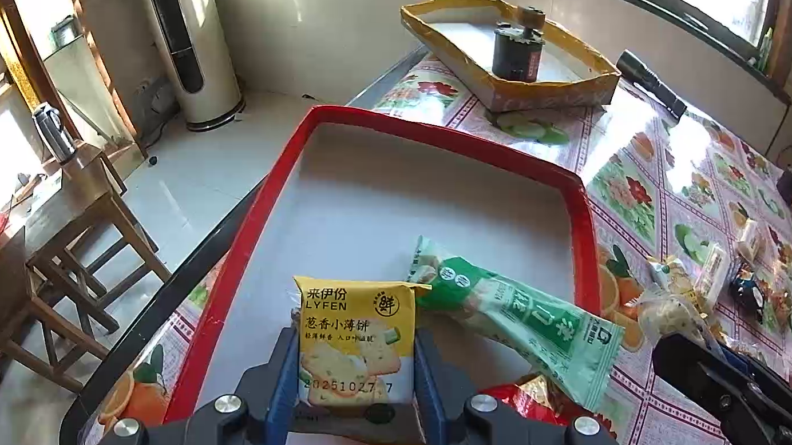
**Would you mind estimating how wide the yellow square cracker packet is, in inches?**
about 1.4 inches

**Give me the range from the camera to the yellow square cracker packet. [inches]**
about 4.3 inches

